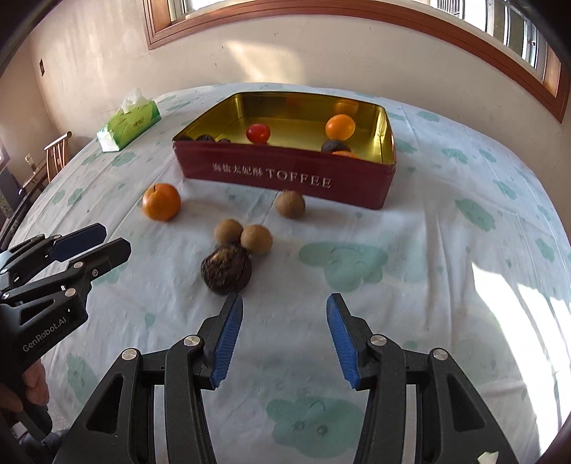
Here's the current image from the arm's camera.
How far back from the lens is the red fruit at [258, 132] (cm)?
24.7 cm

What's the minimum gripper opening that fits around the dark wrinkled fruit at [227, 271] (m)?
0.036 m

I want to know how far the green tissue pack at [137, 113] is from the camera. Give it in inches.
12.8 in

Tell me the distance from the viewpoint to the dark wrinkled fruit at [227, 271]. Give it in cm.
14.2 cm

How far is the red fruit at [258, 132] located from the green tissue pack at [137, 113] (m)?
0.316 m

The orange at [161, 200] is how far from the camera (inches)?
7.1 in

